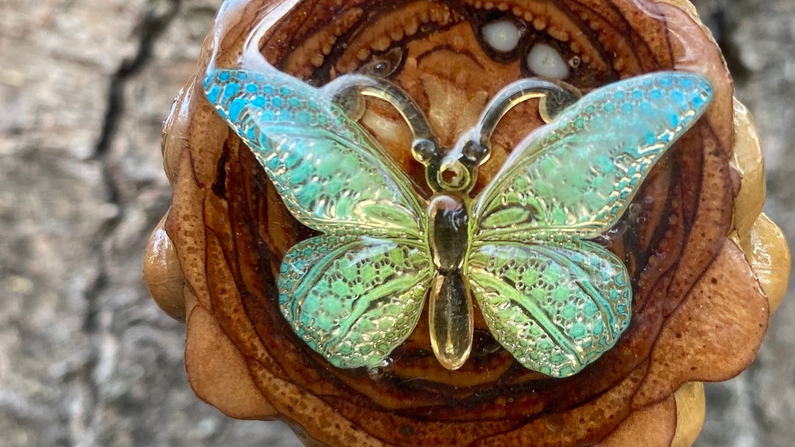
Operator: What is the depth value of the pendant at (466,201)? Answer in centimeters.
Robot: About 10.1 cm.
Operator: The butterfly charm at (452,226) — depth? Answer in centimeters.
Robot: About 10.0 cm.
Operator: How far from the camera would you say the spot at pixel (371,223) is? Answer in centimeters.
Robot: About 9.9 cm.
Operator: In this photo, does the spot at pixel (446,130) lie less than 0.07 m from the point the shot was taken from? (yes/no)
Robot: No.
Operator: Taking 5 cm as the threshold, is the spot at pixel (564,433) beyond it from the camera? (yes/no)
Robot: Yes.
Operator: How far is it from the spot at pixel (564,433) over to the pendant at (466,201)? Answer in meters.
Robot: About 0.018 m.
